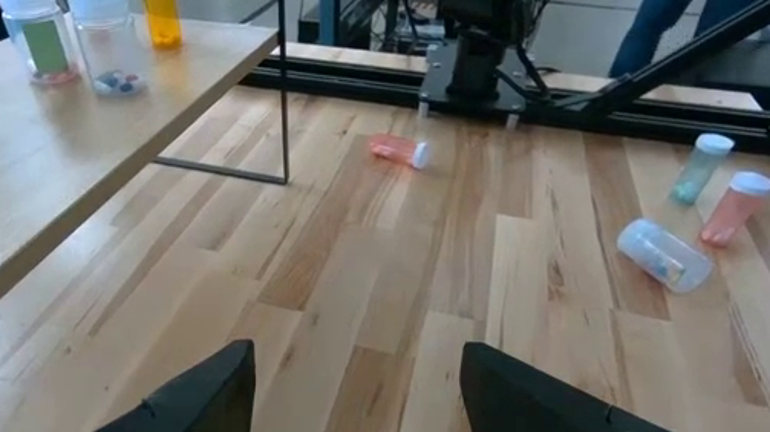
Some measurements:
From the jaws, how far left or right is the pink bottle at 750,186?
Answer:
right by 32.6 centimetres
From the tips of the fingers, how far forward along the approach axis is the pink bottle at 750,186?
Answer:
about 29.4 centimetres
